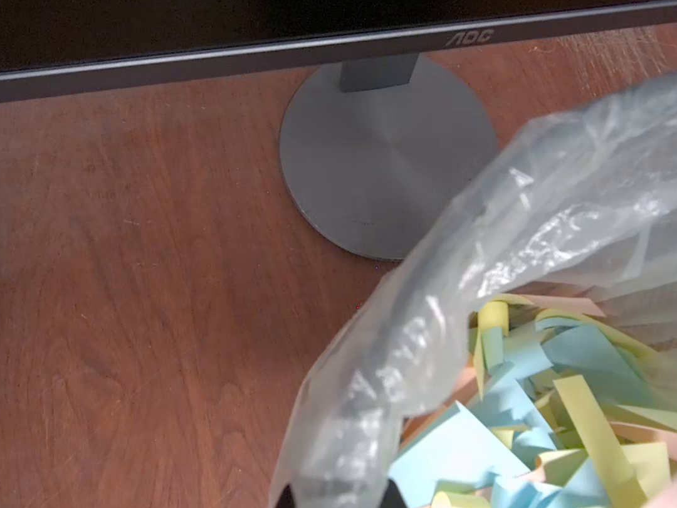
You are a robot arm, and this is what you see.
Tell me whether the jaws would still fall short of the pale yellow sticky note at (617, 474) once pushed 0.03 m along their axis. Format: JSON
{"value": true}
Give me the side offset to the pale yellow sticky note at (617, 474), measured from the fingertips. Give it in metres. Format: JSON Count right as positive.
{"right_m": 0.107}
